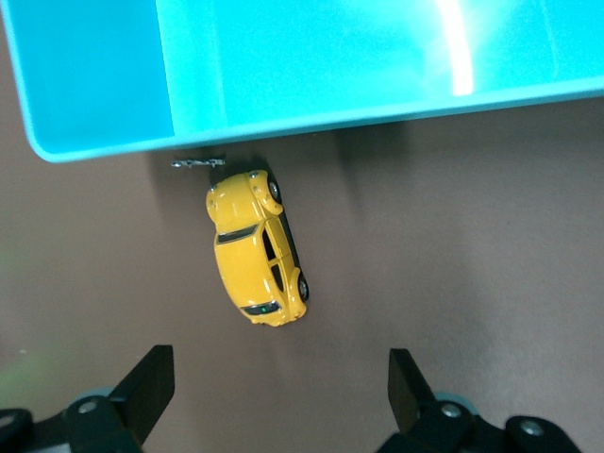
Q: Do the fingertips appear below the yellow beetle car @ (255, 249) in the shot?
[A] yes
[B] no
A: [A]
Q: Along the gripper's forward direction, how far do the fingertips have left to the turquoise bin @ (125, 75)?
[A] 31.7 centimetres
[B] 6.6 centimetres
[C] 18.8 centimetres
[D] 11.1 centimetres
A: [B]
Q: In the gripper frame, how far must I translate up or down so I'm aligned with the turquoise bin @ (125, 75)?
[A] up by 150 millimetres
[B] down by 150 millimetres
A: [A]
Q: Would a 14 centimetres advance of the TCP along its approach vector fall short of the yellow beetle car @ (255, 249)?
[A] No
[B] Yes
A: [A]
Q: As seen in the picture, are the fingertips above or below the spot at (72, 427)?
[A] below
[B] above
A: [B]
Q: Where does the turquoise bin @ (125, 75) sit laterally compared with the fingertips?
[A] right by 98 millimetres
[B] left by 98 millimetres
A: [B]
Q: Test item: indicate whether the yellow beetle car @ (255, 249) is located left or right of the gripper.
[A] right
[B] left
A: [B]
